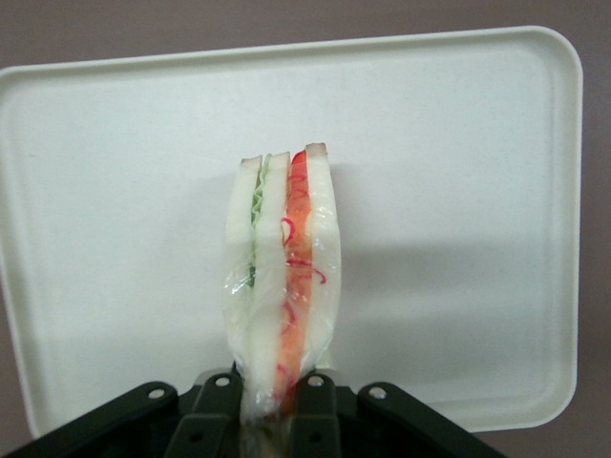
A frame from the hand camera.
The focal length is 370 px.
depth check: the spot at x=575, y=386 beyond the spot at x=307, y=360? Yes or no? yes
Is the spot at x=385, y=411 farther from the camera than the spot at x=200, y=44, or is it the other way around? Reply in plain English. Probably the spot at x=200, y=44.
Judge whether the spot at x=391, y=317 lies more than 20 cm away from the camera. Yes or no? yes
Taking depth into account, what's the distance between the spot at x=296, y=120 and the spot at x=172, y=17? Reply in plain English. Just about 10.0 cm.
